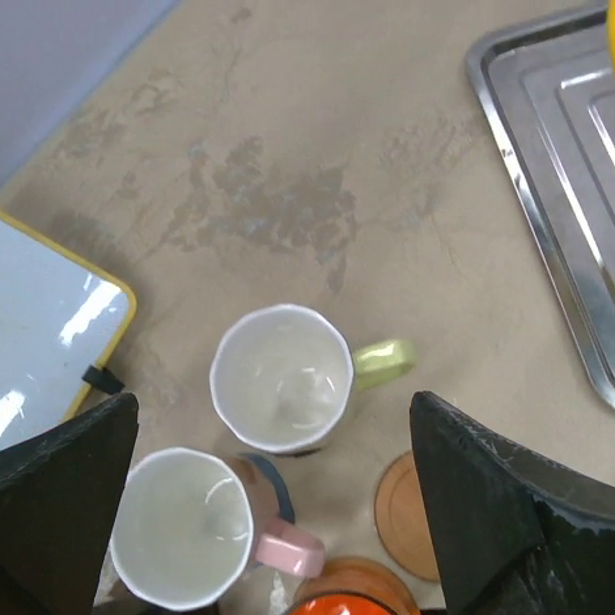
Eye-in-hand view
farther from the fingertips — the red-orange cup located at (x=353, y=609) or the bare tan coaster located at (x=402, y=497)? The bare tan coaster
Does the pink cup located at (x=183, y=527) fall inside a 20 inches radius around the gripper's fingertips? Yes
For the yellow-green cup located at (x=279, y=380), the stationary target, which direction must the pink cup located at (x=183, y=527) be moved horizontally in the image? Right
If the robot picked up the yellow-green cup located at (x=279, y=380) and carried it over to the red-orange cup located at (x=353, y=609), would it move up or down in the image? Down
